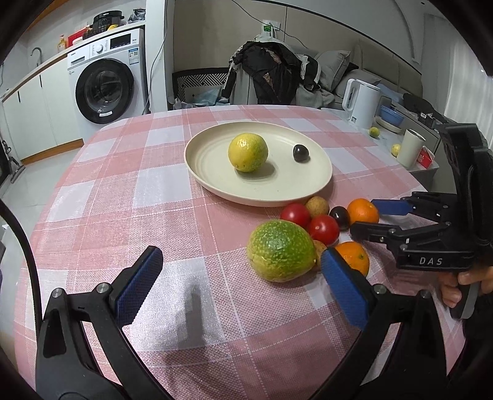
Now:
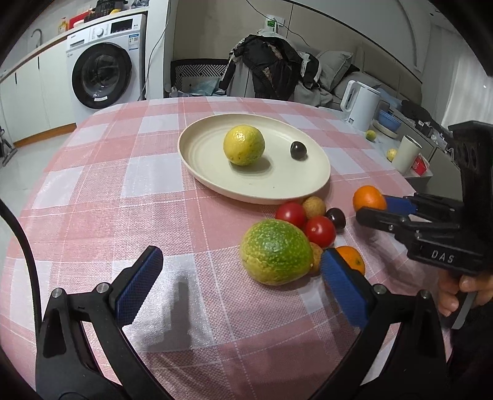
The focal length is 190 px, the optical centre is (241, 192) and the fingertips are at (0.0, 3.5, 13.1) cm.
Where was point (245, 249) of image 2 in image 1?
[251, 248]
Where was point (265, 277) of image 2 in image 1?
[270, 274]
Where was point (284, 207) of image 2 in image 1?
[288, 208]
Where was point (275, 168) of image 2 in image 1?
[279, 172]
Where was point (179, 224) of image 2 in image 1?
[189, 230]
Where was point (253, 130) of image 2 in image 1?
[256, 138]
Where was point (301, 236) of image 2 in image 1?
[302, 234]
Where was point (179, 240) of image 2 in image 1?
[190, 245]
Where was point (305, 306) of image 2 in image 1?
[312, 302]
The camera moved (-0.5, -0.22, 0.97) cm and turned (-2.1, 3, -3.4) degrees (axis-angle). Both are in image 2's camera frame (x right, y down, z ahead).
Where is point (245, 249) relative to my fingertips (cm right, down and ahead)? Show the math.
Match in image 1: (251, 248)
Lens distortion: small
Without the rotation = (251, 248) rotated by (2.1, -3, 3.4) degrees = (238, 241)
Shift in y = 241 - 249 = -8 px, too small to triangulate
Estimated depth ≈ 12.1 cm
Right of the camera = (x - centre x) * depth / focal length = (245 - 241) * 12.1 / 190 = 0.3 cm
Down from the camera = (y - centre y) * depth / focal length = (249 - 192) * 12.1 / 190 = 3.6 cm
From the fingertips = (right, down, depth) - fingertips = (0.3, 3.6, 12.1) - (0.0, 3.5, 13.1) = (0.3, 0.1, -1.0) cm
Would the fingertips close on that exact spot? yes
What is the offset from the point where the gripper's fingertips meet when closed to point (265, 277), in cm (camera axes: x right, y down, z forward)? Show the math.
Match in image 1: (270, 274)
Lens distortion: small
Without the rotation = (270, 274) rotated by (2.1, -3, 3.4) degrees = (255, 267)
Shift in x = 255 - 265 = -10 px
Pixels from centre = 255 - 241 = 14 px
Depth = (focal length * move right - pixels from centre * move ahead) / shift = (190 * (-0.5) - 14 * 0.97) / (-10) = (-95 - 13.58) / (-10) = -108.58 / (-10) = 10.9 cm
Right of the camera ≈ 1.5 cm
Down from the camera ≈ 5.3 cm
From the fingertips = (right, down, depth) - fingertips = (1.5, 5.3, 10.9) - (0.0, 3.5, 13.1) = (1.5, 1.8, -2.2) cm
Would the fingertips close on that exact spot? maybe
